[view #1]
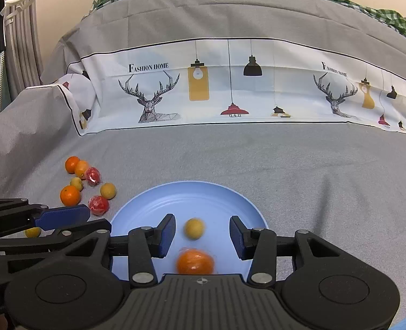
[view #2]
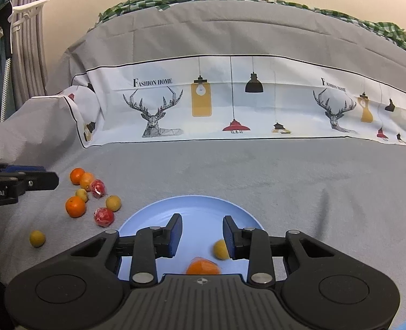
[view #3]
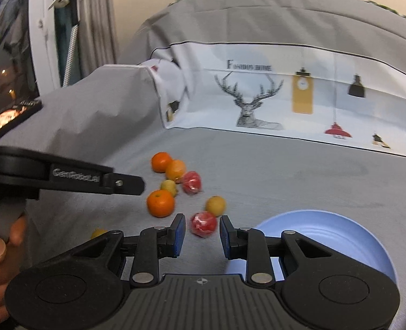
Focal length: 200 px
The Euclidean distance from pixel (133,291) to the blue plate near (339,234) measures 25 cm.
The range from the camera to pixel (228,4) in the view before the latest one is 51 cm.
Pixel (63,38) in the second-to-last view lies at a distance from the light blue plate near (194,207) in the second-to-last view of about 105 cm.
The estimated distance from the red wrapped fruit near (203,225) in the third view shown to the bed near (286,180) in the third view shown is 17 cm.
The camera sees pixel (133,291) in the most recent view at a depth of 5 cm.
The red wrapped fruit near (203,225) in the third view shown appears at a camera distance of 23 cm.
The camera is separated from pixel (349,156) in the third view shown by 36 cm.
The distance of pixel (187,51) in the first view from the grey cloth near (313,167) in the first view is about 48 cm.
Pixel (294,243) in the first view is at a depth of 8 cm.
